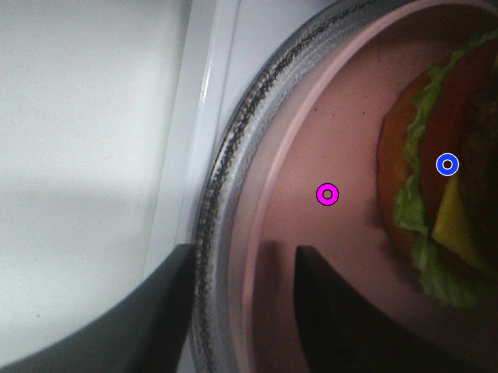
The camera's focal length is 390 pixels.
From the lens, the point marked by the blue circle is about 5.5 inches away.
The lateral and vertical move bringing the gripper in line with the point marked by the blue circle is 2.6 inches right and 1.2 inches up.
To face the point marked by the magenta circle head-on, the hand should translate 1.2 inches right and 0.4 inches up.
